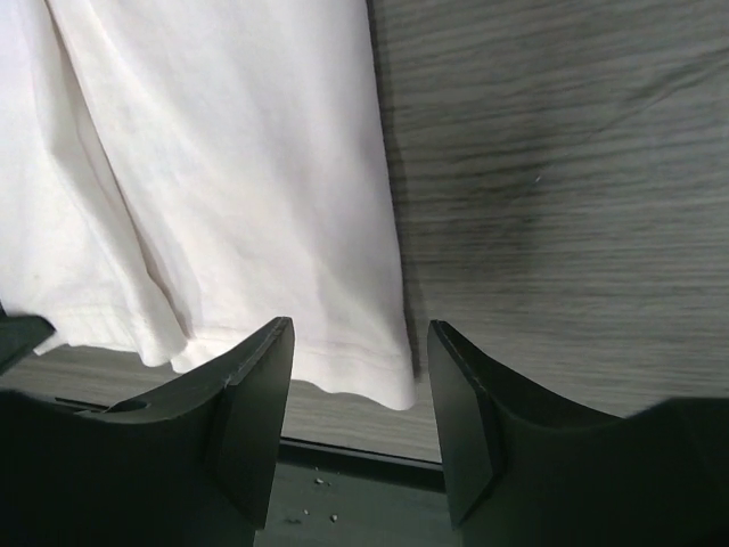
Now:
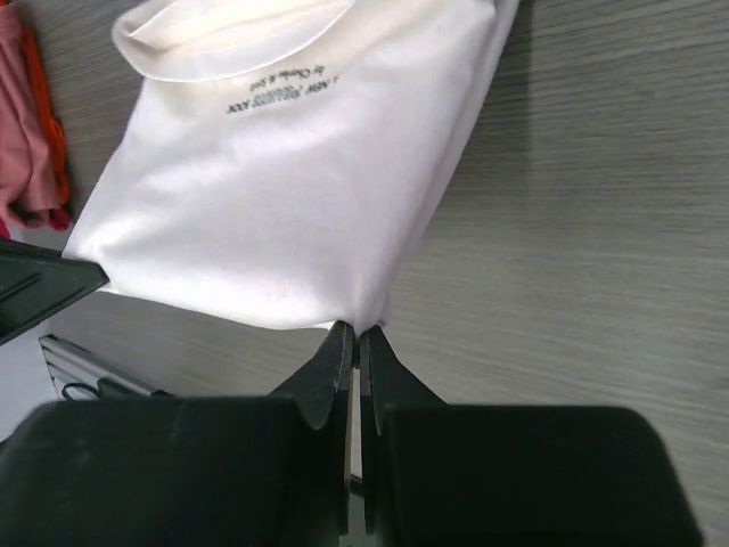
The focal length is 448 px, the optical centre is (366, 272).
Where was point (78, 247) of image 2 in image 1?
out of view
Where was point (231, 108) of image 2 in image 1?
out of view
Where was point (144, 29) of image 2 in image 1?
out of view
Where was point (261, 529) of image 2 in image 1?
on the gripper
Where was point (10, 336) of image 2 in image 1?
out of view
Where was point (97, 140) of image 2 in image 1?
out of view
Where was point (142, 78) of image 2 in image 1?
out of view
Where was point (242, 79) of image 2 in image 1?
out of view
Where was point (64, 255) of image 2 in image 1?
out of view
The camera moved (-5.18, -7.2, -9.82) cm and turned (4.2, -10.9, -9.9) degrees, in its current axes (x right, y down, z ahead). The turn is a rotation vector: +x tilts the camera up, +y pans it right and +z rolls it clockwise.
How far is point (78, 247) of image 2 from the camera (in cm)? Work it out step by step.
In image 1: out of view, so can't triangulate
Depth by eye ≈ 27.8 cm
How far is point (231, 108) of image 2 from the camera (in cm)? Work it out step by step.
In image 1: out of view, so can't triangulate
Depth by eye ≈ 24.7 cm
